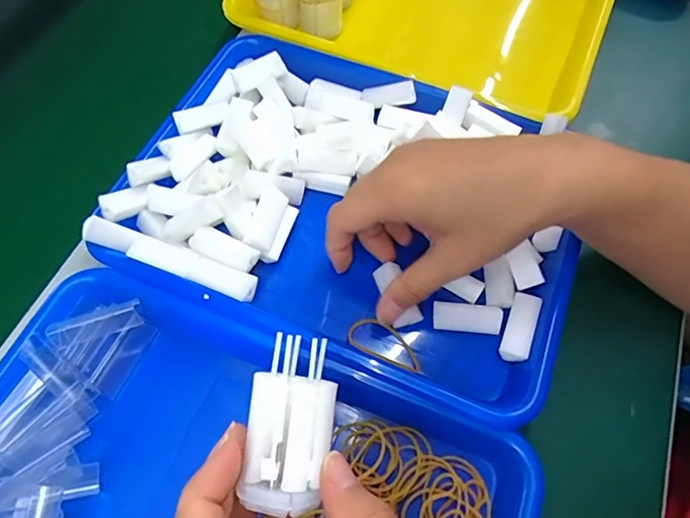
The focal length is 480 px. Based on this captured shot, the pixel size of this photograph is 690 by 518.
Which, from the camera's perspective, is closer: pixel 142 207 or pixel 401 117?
pixel 142 207

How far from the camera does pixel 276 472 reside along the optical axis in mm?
206

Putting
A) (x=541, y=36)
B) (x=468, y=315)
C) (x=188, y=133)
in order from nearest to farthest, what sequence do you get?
1. (x=468, y=315)
2. (x=188, y=133)
3. (x=541, y=36)

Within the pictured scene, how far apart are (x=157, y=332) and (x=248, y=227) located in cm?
9.7

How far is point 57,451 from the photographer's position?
0.967 feet

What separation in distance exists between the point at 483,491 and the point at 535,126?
274 mm

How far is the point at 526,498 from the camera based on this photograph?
11.01 inches

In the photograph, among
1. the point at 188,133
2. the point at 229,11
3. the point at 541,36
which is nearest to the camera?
the point at 188,133

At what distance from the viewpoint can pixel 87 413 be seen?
1.009ft

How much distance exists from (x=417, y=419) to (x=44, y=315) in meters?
0.24

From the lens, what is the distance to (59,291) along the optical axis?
31.5 centimetres

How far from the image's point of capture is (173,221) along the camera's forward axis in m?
0.35

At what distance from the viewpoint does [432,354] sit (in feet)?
1.08

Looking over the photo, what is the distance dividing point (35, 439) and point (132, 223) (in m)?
0.16

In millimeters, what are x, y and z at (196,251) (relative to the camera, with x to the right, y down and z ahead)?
(-105, -5, 340)

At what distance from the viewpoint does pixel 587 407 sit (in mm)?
334

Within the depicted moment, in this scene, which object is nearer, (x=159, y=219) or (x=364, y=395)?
(x=364, y=395)

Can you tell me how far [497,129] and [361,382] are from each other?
22.9 cm

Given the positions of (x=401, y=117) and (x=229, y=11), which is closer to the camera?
(x=401, y=117)

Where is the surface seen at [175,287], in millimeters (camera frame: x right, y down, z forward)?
(-114, 19, 325)

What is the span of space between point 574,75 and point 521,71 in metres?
0.07

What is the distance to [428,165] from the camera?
11.09 inches

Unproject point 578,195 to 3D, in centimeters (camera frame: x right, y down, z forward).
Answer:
(13.3, -3.6, 27.5)
